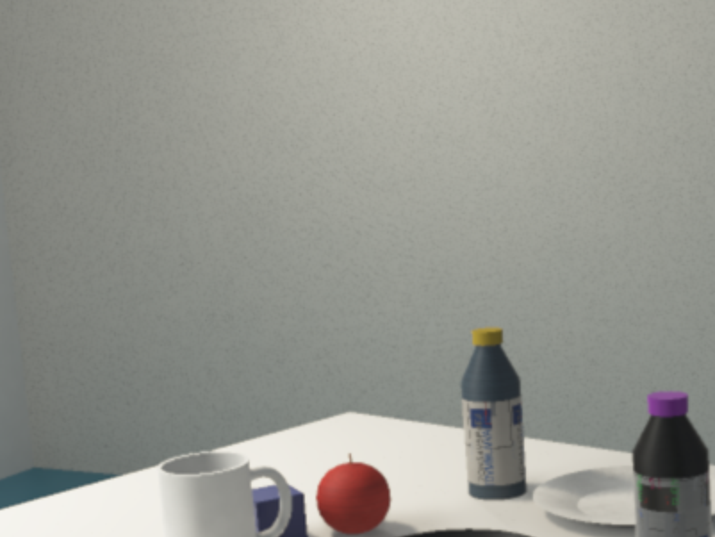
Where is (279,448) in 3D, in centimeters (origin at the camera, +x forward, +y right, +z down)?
(142.9, -9.5, 21.8)

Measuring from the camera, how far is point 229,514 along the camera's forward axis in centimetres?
96.2

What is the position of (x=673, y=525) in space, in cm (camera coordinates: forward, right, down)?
(88.3, 23.7, 19.3)

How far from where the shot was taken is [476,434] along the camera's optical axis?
1.148m

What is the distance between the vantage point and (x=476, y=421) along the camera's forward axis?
1.147m

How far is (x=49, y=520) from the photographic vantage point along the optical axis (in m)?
1.202

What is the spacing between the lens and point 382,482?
1.069 meters

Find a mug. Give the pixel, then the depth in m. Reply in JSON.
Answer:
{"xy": [214, 520], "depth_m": 0.957}

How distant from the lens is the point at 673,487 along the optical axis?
880mm

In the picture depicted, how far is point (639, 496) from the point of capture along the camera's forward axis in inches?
35.46

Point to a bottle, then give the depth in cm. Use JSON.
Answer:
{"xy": [493, 421], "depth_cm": 114.1}

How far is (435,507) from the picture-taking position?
1141 millimetres
